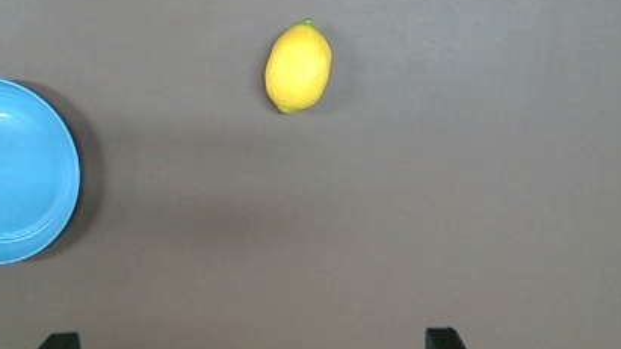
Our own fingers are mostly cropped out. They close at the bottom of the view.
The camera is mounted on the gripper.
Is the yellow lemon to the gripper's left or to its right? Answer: right
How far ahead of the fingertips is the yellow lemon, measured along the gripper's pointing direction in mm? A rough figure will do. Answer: 390
